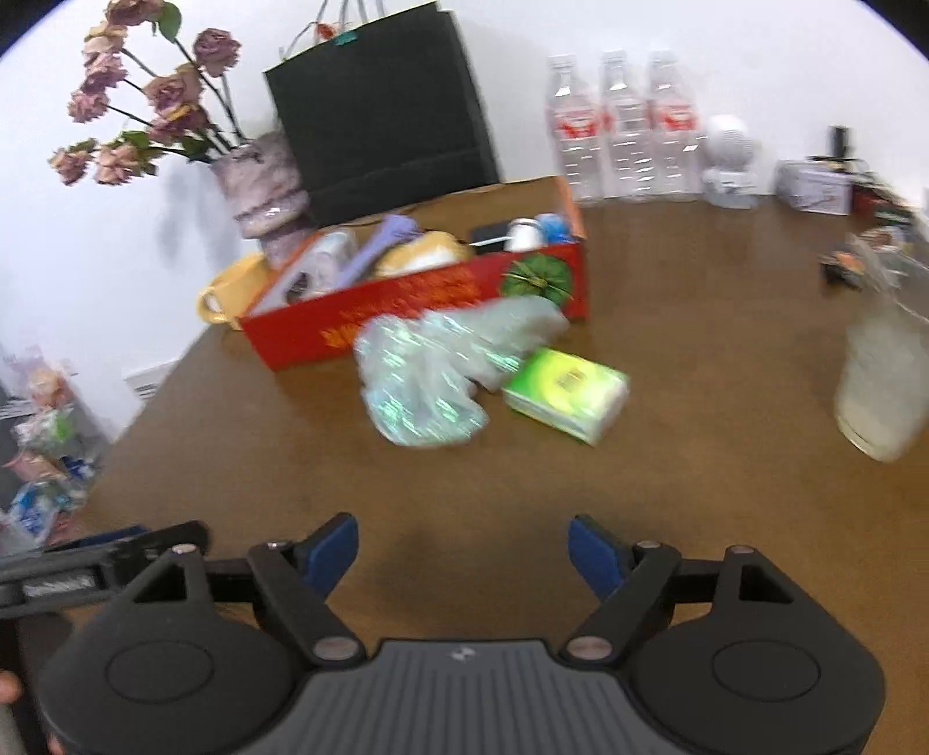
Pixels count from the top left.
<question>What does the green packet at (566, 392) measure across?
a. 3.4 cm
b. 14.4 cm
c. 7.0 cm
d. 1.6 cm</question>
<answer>c. 7.0 cm</answer>
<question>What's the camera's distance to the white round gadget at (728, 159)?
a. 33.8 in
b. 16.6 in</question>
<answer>b. 16.6 in</answer>
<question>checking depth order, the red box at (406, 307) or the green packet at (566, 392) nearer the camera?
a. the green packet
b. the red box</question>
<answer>a. the green packet</answer>
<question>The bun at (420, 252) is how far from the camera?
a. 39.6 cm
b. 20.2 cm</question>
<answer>a. 39.6 cm</answer>
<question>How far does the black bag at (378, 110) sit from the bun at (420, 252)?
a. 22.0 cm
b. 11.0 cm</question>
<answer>a. 22.0 cm</answer>
